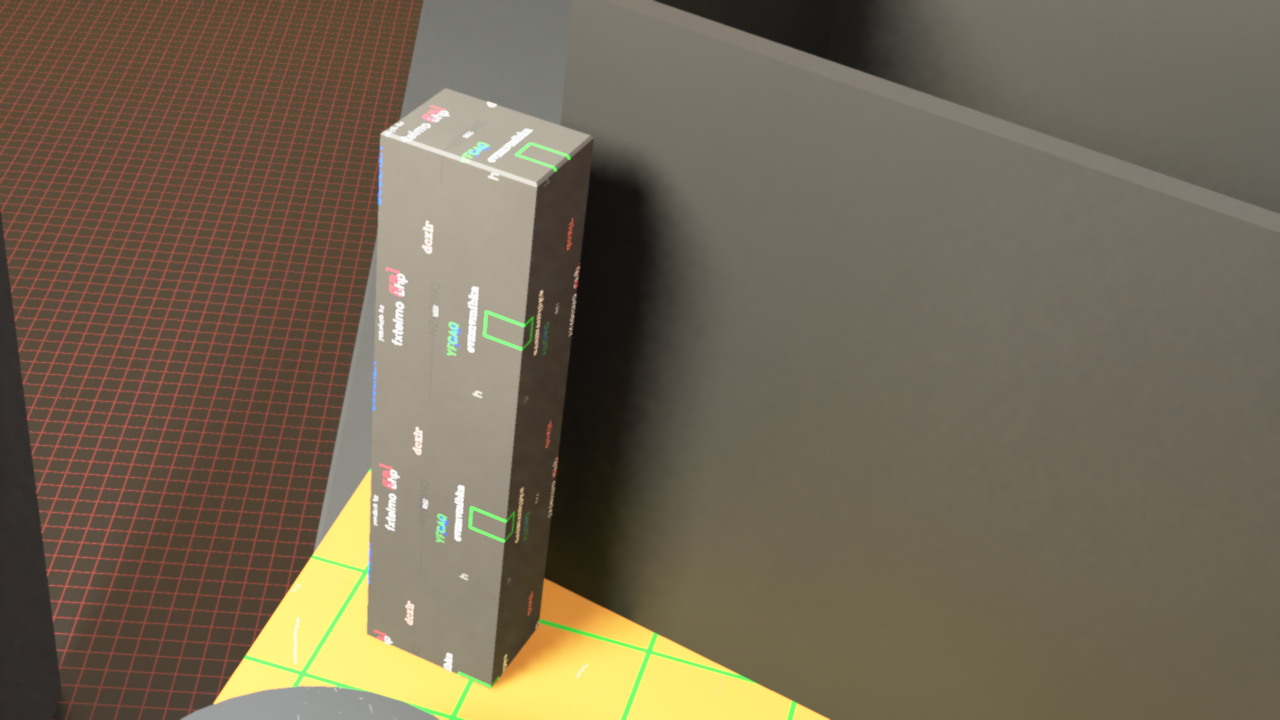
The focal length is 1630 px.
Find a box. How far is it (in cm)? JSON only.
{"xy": [470, 375], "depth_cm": 46.9}
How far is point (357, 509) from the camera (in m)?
0.600
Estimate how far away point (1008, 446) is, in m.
0.457
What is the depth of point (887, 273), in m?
0.450
